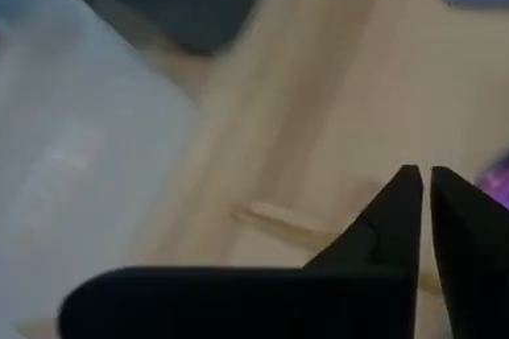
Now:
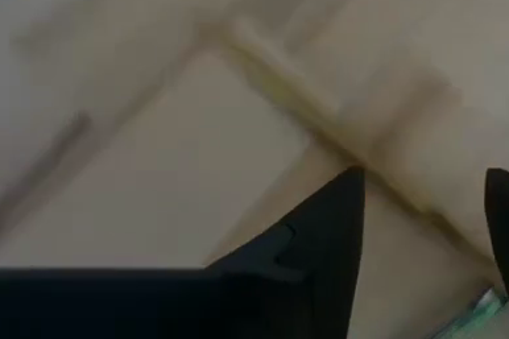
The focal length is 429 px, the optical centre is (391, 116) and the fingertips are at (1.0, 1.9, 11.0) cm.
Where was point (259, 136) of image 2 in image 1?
[282, 264]
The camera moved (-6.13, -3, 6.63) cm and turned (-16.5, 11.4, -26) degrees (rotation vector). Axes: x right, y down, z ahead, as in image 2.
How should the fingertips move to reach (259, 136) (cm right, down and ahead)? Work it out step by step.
In image 1: (282, 264)
Lens distortion: small
Without the rotation = (282, 264) rotated by (16.5, -11.4, 26) degrees = (164, 61)
Shift in x = 164 − 259 = -95 px
Pixels from centre = 164 − 391 = -227 px
Depth = (focal length × move right − pixels from centre × move ahead) / shift = (429 × (-6.13) − (-227) × 6.63) / (-95) = (-2629.77 − (-1505.01)) / (-95) = -1124.76 / (-95) = 11.8 cm
Right of the camera = (x − centre x) × depth / focal length = (259 − 391) × 11.8 / 429 = -3.6 cm
Down from the camera = (y − centre y) × depth / focal length = (136 − 116) × 11.8 / 429 = 0.6 cm
Offset = (right, down, depth) − fingertips = (-3.6, 0.6, 11.8) − (1.0, 1.9, 11.0) = (-4.6, -1.3, 0.8) cm
Between the fingers? maybe
